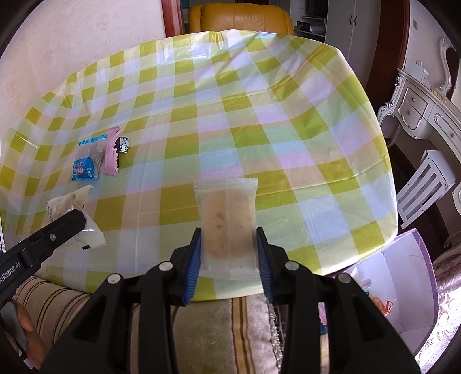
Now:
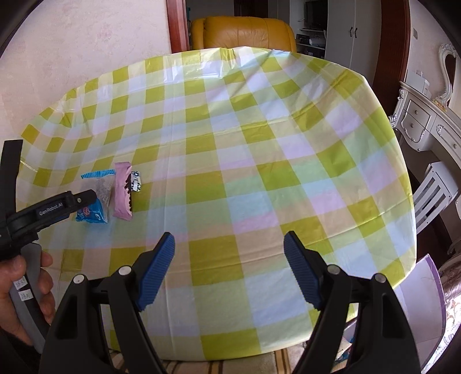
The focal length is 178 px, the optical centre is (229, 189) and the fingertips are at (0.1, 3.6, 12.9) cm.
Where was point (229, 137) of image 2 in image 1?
[210, 107]
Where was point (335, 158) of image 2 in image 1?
[308, 122]
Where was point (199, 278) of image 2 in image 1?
[165, 218]
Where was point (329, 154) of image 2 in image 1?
[302, 120]
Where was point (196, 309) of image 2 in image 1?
[159, 246]
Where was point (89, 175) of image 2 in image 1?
[85, 141]
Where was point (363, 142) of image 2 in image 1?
[335, 108]
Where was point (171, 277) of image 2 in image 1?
[142, 218]
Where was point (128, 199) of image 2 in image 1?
[115, 158]
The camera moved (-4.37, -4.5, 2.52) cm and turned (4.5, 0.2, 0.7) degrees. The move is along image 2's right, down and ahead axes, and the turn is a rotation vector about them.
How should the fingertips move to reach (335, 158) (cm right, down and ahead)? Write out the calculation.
In image 1: (308, 122)
Lens distortion: too large to triangulate
Depth ≈ 26.6 cm
Right of the camera ≈ 18.3 cm
Down from the camera ≈ -5.5 cm
From the fingertips = (right, down, depth) − fingertips = (18.3, -5.5, 26.6) − (0.1, 3.6, 12.9) = (18.2, -9.1, 13.7) cm
If I closed now, would that point be between the fingertips? no
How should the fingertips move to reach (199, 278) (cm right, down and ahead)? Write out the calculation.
In image 1: (165, 218)
Lens distortion: too large to triangulate
Depth ≈ 17.4 cm
Right of the camera ≈ -3.3 cm
Down from the camera ≈ 9.6 cm
From the fingertips = (right, down, depth) − fingertips = (-3.3, 9.6, 17.4) − (0.1, 3.6, 12.9) = (-3.4, 6.0, 4.5) cm
If I closed now, would that point be between the fingertips? no
